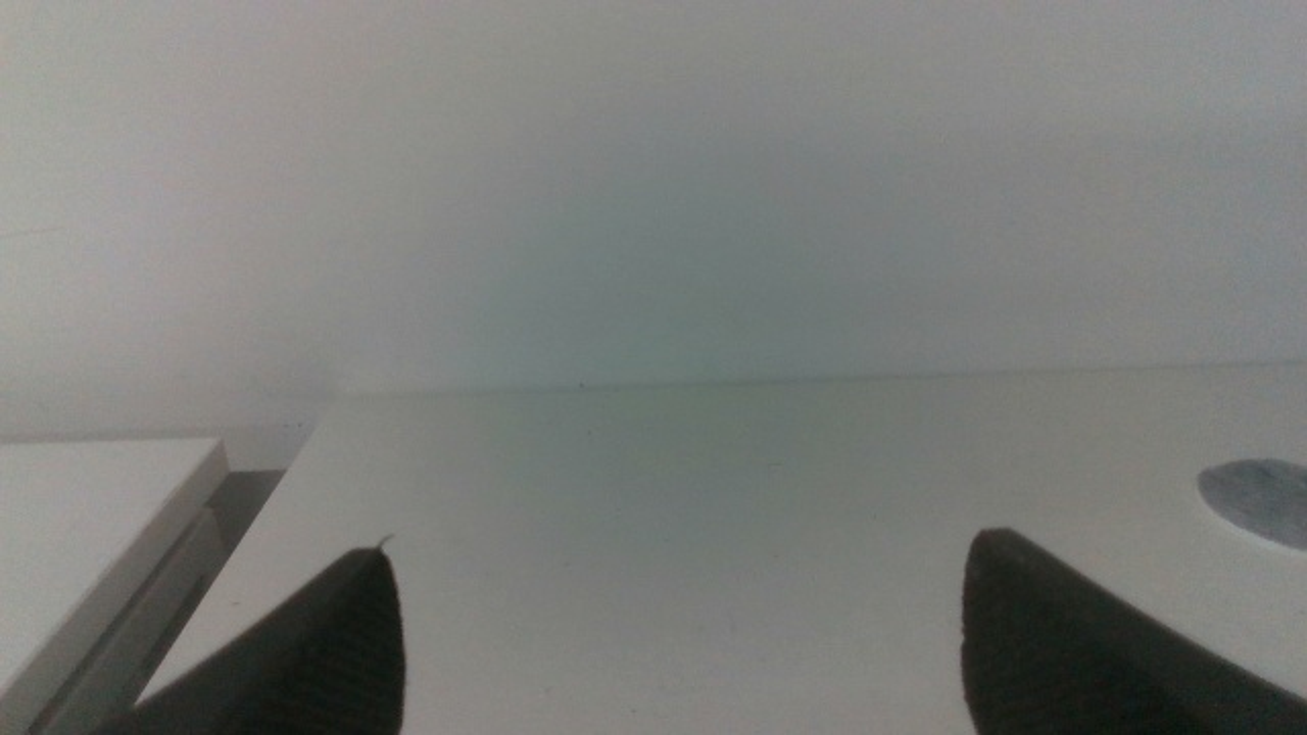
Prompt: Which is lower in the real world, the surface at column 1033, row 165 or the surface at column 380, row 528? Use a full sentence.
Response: The one that's lower is the surface at column 380, row 528.

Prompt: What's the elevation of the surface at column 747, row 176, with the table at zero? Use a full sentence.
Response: Relative to the table, the height of the surface at column 747, row 176 is 14.5 centimetres.

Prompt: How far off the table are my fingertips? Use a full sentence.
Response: The tool tip's height over the table is 19.7 centimetres.

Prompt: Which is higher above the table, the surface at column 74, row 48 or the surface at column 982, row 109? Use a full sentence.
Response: The one that's higher is the surface at column 74, row 48.

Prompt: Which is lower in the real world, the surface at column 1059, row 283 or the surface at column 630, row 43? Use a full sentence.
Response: The one that's lower is the surface at column 1059, row 283.

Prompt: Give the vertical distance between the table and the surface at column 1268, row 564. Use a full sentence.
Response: The surface at column 1268, row 564 is 0.0 centimetres above the table.

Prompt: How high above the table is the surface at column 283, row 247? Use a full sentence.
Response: Relative to the table, the height of the surface at column 283, row 247 is 11.0 centimetres.

